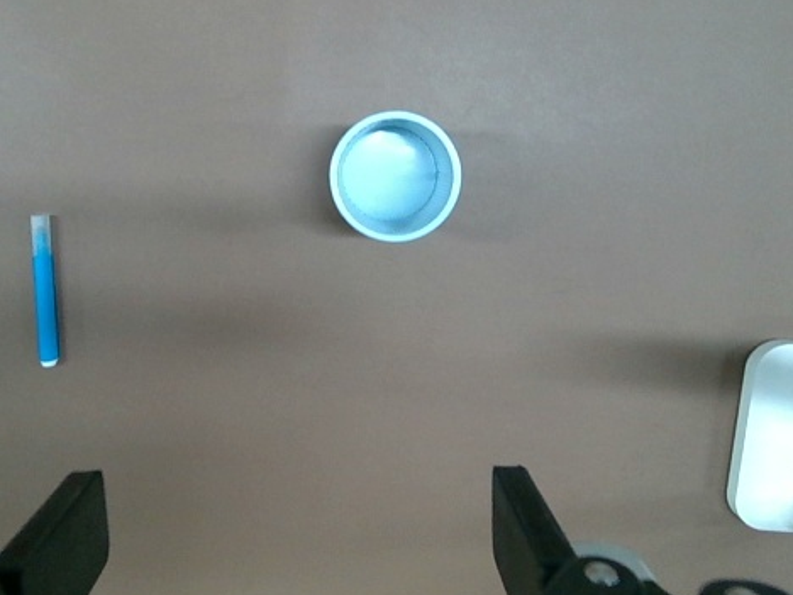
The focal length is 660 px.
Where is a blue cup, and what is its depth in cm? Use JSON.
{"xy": [397, 177], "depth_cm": 54.2}
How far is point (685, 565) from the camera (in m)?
0.589
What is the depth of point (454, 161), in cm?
44.8
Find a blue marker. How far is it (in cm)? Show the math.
Position in the image: (46, 292)
Endpoints: (39, 214), (49, 366)
Apparent size = √((49 - 39)² + (366 - 214)²) = 152 px
True size ≈ 13.2 cm
Distance = focal length × true size / apparent size = 660 × 13.2 / 152 = 57.3 cm
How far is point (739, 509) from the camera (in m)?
0.565
